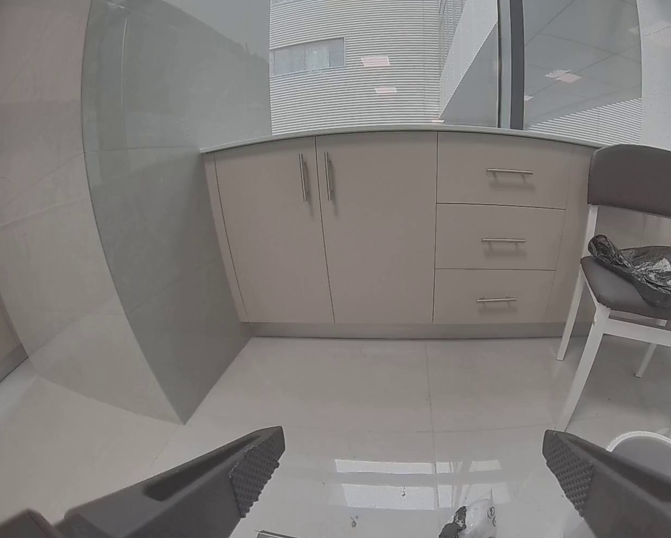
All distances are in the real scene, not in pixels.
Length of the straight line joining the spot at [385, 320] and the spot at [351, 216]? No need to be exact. ~399 millimeters
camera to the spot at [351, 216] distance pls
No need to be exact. ~911 millimeters
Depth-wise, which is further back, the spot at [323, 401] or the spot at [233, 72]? The spot at [233, 72]
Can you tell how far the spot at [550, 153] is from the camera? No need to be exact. ~667 millimeters
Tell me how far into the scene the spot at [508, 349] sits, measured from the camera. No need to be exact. ~916 millimeters
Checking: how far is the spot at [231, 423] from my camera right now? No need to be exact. ~795 millimeters
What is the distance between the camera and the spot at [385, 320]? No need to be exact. ~1020 millimeters
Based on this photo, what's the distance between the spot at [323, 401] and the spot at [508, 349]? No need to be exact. ~733 millimeters
